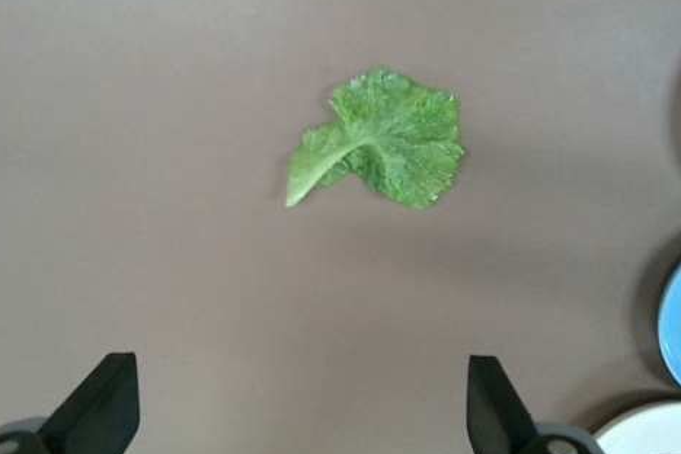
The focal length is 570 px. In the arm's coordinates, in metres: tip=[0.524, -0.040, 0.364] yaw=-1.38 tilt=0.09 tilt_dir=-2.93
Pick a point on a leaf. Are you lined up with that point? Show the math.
Leaf: pixel (393, 136)
Where the gripper would land: (326, 173)
Offset right in the picture ≈ 0.061 m
Offset up in the picture ≈ 0.035 m
Picture right, in the arm's axes = (cos(yaw), sin(yaw)) = (cos(-1.38), sin(-1.38)) = (0.190, -0.982)
Picture up, in the arm's axes = (-sin(yaw), cos(yaw)) = (0.982, 0.190)
Move = offset right × picture right + offset up × picture up = 0.061 × (0.190, -0.982) + 0.035 × (0.982, 0.190) = (0.046, -0.053) m
New position = tip + move = (0.524, -0.040) + (0.046, -0.053) = (0.570, -0.093) m
Distance to move = √(0.046² + (-0.053)²) = 0.070 m
Lined up (within 0.02 m)? 0.070 ≥ 0.02, so no
